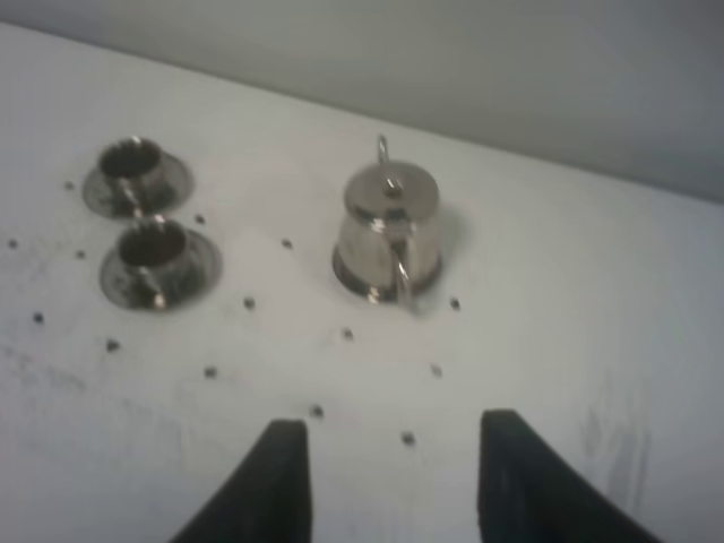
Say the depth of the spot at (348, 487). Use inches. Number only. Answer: 18.4
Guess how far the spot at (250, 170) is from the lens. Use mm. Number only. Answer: 662
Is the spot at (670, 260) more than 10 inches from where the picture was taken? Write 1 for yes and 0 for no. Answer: 1
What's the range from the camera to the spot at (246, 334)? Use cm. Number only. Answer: 54.3
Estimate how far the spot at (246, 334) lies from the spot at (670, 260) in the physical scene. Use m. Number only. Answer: 0.364
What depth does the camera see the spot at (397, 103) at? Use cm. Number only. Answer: 72.4
